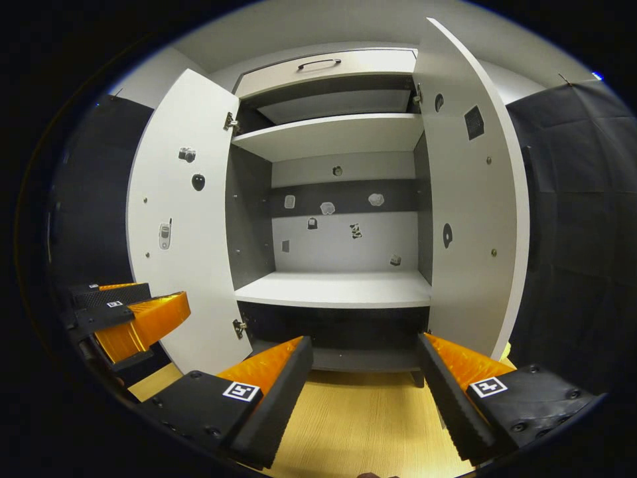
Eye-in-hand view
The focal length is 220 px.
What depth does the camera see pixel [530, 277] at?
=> around 0.546 metres
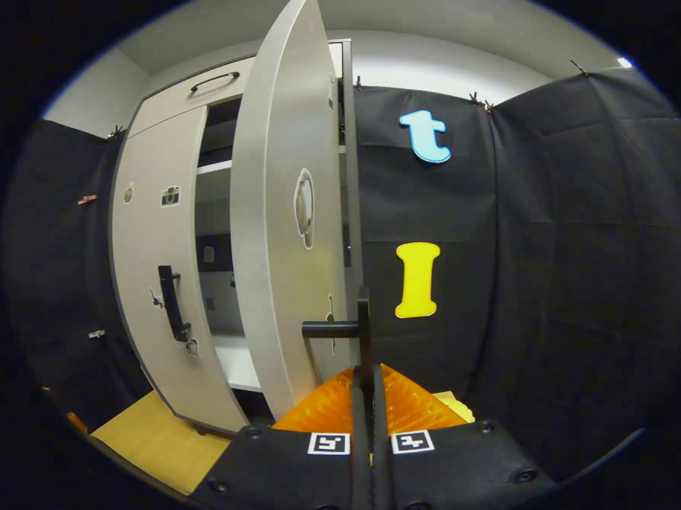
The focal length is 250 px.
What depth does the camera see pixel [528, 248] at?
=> around 0.644 metres
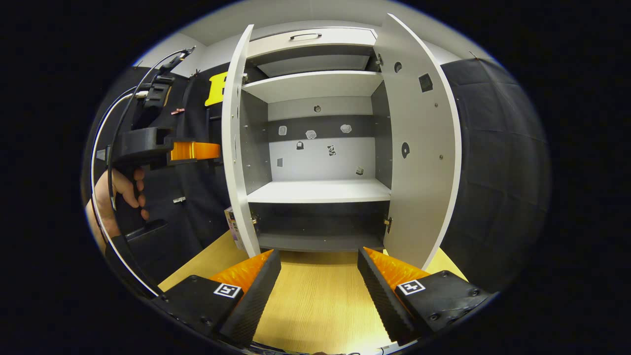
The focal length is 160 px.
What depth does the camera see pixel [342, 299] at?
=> around 0.360 metres
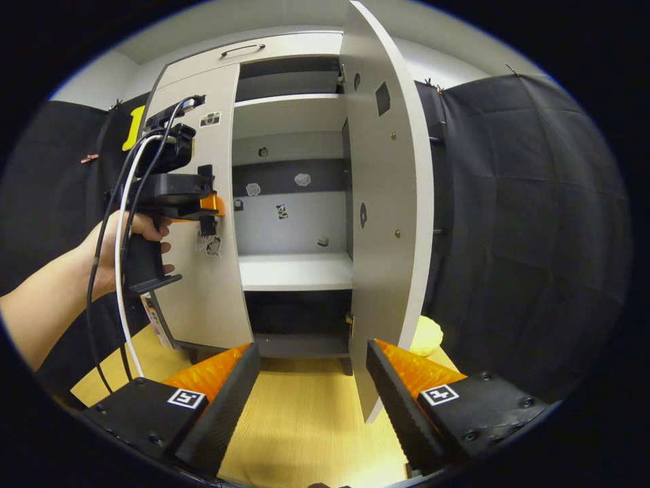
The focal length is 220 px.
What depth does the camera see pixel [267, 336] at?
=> around 0.536 metres
